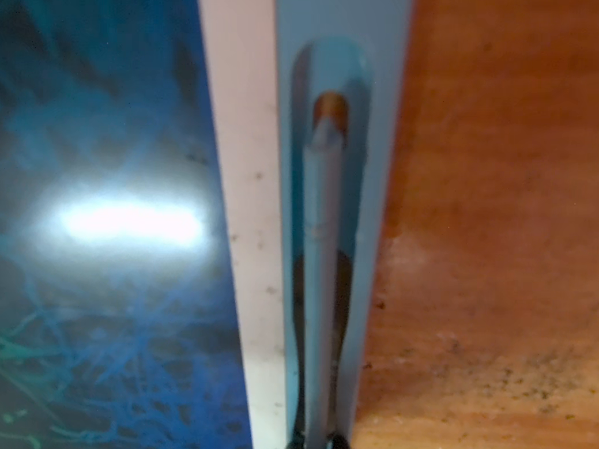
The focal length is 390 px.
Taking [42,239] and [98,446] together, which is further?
[98,446]

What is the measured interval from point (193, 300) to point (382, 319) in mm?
37

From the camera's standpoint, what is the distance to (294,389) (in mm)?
86

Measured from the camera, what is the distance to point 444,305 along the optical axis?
73mm

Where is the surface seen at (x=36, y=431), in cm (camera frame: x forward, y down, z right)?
(10.0, 4.9, -6.6)

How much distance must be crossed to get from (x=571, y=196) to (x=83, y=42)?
0.242ft

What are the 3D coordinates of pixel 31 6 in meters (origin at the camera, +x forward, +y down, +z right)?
(0.051, -0.025, -0.033)

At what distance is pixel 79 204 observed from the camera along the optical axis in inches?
2.55

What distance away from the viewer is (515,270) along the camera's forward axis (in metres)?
0.068

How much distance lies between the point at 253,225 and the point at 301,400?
0.145 feet

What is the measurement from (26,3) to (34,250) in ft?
0.122

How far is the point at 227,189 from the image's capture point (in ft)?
0.204

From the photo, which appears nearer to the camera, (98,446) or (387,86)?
(387,86)

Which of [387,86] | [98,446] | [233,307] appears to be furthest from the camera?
[98,446]

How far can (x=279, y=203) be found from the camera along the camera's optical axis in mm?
63

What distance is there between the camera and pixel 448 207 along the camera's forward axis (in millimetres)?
62

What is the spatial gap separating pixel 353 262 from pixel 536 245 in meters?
0.032

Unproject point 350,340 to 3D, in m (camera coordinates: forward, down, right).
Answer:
(0.079, 0.022, 0.011)

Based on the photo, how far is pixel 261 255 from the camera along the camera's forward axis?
0.224 feet

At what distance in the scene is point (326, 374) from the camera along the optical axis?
0.079 meters

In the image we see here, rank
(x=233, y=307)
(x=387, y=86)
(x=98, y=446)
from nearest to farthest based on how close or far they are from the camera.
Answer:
(x=387, y=86), (x=233, y=307), (x=98, y=446)

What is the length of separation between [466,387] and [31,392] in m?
0.100
